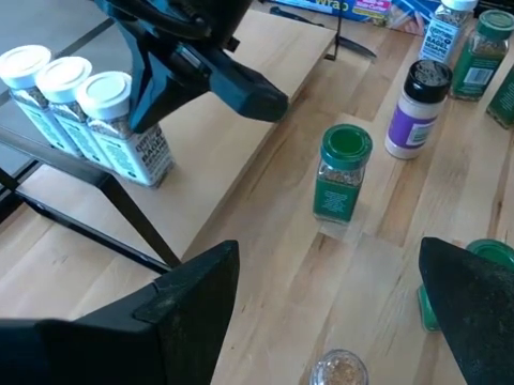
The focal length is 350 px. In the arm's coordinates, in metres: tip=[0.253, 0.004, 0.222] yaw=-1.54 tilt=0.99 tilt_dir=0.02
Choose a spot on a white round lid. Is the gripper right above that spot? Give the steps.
White round lid: pixel (18, 64)
Going straight down, the gripper lands at: (301, 378)
Gap right in the image ≈ -0.241 m
Gap up in the image ≈ 0.211 m
Image right, in the arm's axes = (cos(yaw), sin(yaw)) = (cos(-1.54), sin(-1.54)) = (0.031, -1.000)
Image up, in the arm's axes = (-sin(yaw), cos(yaw)) = (1.000, 0.031)
Move = gap right * image right + gap up * image up = -0.241 * (0.031, -1.000) + 0.211 * (1.000, 0.031) = (0.204, 0.248) m
Target = tip + move = (0.253, 0.004) + (0.204, 0.248) = (0.457, 0.252) m
Length of the move = sqrt(0.204^2 + 0.248^2) = 0.321 m
Lined up (within 0.02 m)? 0.321 >= 0.02, so no
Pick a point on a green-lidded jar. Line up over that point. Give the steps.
Green-lidded jar: pixel (347, 142)
Going straight down, the gripper lands at: (301, 378)
Gap right in the image ≈ 0.038 m
Gap up in the image ≈ 0.166 m
Image right, in the arm's axes = (cos(yaw), sin(yaw)) = (cos(-1.54), sin(-1.54)) = (0.031, -1.000)
Image up, in the arm's axes = (-sin(yaw), cos(yaw)) = (1.000, 0.031)
Move = gap right * image right + gap up * image up = 0.038 * (0.031, -1.000) + 0.166 * (1.000, 0.031) = (0.167, -0.033) m
Target = tip + move = (0.253, 0.004) + (0.167, -0.033) = (0.420, -0.029) m
Length of the move = sqrt(0.167^2 + (-0.033)^2) = 0.170 m
Lined up before the move (within 0.02 m)? 0.170 >= 0.02, so no
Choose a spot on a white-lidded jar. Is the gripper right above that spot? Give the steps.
White-lidded jar: pixel (137, 151)
Going straight down, the gripper lands at: (301, 378)
Gap right in the image ≈ -0.146 m
Gap up in the image ≈ 0.164 m
Image right, in the arm's axes = (cos(yaw), sin(yaw)) = (cos(-1.54), sin(-1.54)) = (0.031, -1.000)
Image up, in the arm's axes = (-sin(yaw), cos(yaw)) = (1.000, 0.031)
Move = gap right * image right + gap up * image up = -0.146 * (0.031, -1.000) + 0.164 * (1.000, 0.031) = (0.159, 0.151) m
Target = tip + move = (0.253, 0.004) + (0.159, 0.151) = (0.412, 0.155) m
Length of the move = sqrt(0.159^2 + 0.151^2) = 0.219 m
Lined up (within 0.02 m)? 0.219 >= 0.02, so no
